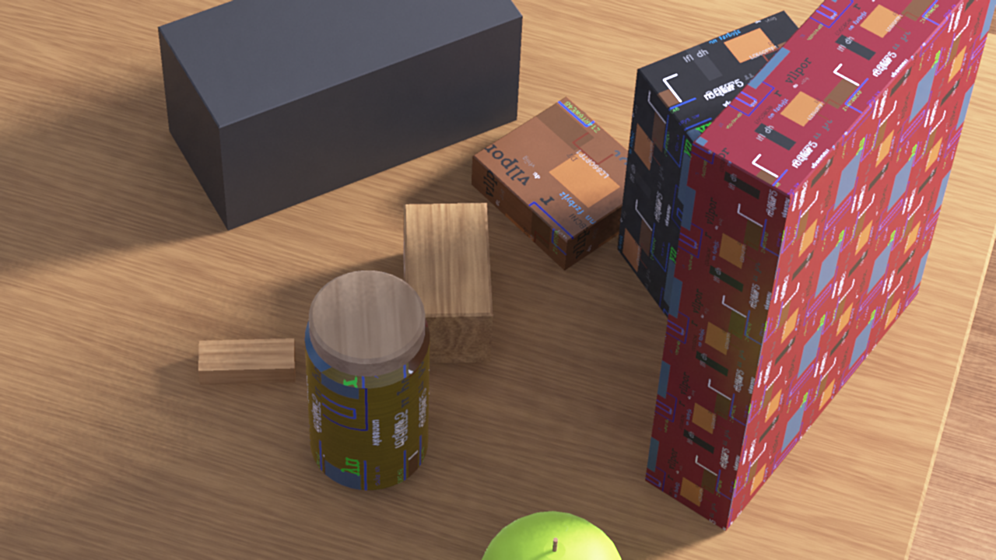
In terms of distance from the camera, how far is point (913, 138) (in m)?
1.287

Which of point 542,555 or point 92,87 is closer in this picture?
point 542,555

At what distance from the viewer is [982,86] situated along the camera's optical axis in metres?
1.586

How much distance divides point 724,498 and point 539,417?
0.124 metres

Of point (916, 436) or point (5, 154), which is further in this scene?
point (5, 154)

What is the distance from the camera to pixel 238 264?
4.867ft

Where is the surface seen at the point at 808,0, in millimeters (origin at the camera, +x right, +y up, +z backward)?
(200, 180, -1627)

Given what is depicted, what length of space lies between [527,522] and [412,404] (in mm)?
90

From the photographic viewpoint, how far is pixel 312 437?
138.0 centimetres

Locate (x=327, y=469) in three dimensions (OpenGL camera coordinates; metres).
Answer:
(-0.093, -0.103, -1.383)

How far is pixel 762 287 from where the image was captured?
1.212 metres

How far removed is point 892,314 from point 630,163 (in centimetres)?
17.7

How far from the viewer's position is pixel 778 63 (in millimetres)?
1202

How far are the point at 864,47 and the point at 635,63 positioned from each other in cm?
39.1

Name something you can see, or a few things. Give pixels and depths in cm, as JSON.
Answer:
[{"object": "box", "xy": [805, 235], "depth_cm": 120.8}, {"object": "block", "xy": [451, 278], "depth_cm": 142.3}]

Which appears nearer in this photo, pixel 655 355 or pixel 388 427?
pixel 388 427

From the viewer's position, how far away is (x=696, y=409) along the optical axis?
1320mm

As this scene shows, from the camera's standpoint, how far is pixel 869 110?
1190 millimetres
